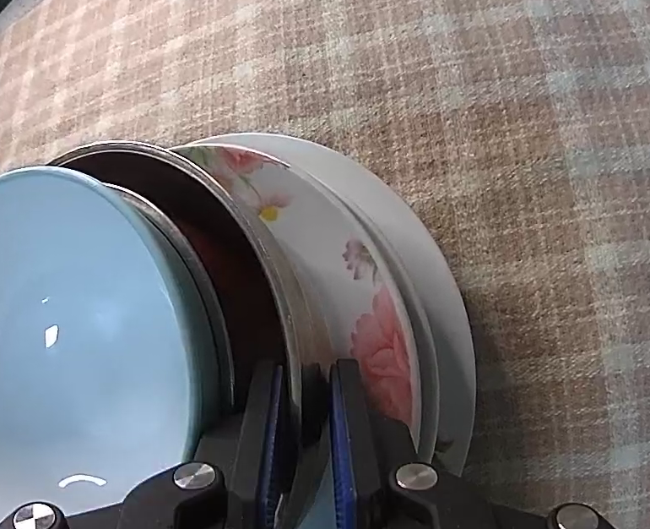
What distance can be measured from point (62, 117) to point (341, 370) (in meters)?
0.276

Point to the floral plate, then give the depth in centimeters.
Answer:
(370, 321), 15.5 centimeters

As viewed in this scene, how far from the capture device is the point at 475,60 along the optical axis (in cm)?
21.2

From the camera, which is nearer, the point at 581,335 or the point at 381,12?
the point at 581,335

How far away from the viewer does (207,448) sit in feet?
0.302

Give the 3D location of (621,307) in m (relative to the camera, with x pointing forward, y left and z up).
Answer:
(0.174, -0.112, -0.017)

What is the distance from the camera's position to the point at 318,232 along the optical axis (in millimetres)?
167

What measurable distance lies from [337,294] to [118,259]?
7.0 cm

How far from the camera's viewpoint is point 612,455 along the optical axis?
167mm

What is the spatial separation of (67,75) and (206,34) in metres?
0.114

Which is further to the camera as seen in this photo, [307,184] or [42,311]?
[307,184]

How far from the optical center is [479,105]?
20.9 centimetres

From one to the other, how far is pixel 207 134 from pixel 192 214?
0.132 m

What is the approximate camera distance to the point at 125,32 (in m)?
0.295

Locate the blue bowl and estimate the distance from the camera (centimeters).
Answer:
(49,329), 13.4 centimeters

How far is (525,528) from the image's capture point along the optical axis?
71 millimetres

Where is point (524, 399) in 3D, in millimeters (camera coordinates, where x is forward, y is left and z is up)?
(182, -75, -51)

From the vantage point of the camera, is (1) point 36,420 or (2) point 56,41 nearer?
(1) point 36,420

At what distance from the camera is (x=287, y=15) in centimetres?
24.8
